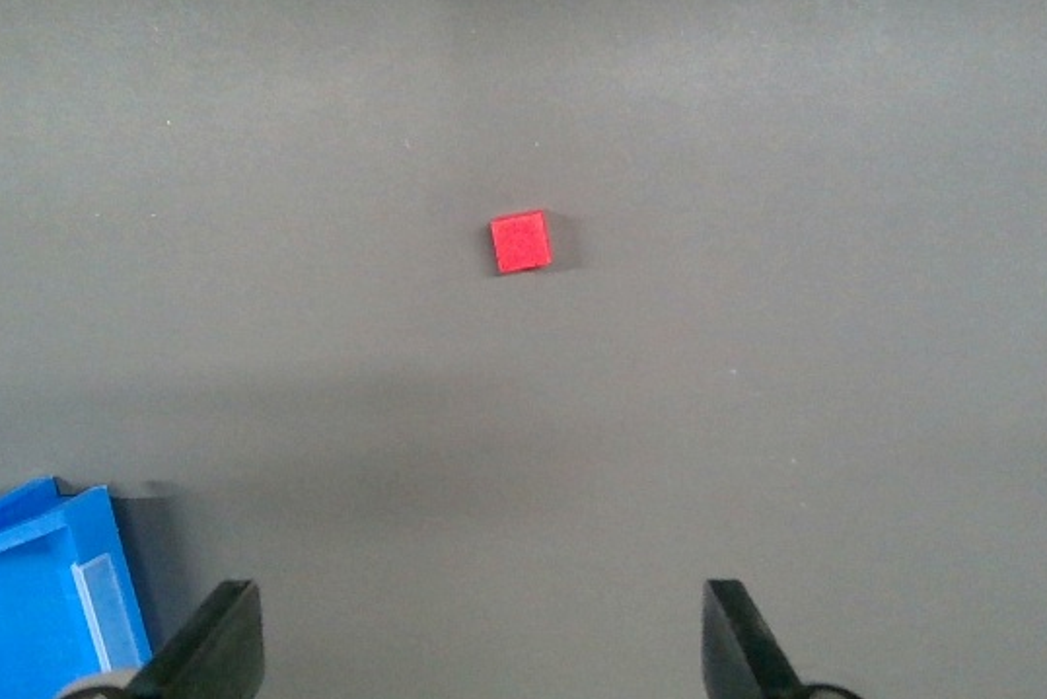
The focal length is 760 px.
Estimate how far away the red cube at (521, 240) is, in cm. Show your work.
Real size ≈ 3.8 cm
Opposite edges: (517, 215), (526, 269)
Apparent size = √((526 − 517)² + (269 − 215)²) = 55 px
Distance = focal length × real size / apparent size = 760 × 3.8 / 55 = 52.5 cm
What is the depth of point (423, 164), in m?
0.54
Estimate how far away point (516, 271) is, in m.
0.55
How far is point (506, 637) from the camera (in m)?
0.63
